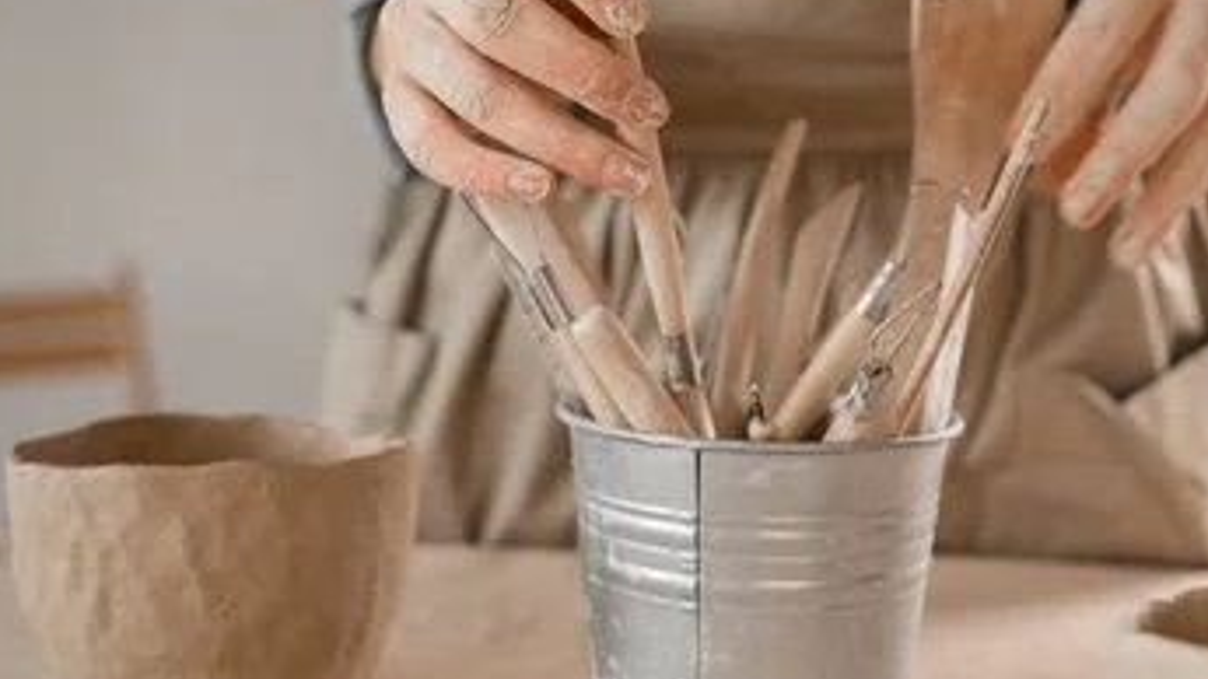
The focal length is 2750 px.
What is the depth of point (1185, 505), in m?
1.109
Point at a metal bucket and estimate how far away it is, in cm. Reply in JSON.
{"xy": [751, 607], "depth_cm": 77.3}
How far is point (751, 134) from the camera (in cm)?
115.4
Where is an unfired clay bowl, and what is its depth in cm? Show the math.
Location: (211, 568)
Edge pixels: (15, 572), (404, 565)
Size in pixels = √((404 - 15)² + (572 - 565)²) = 389 px
Real size ≈ 11.3 cm
Depth = focal length · real size / size in pixels = 2750 · 11.3 / 389 = 79.9 cm
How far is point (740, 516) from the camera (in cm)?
76.7
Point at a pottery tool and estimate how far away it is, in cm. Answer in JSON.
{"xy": [646, 145], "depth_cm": 80.1}
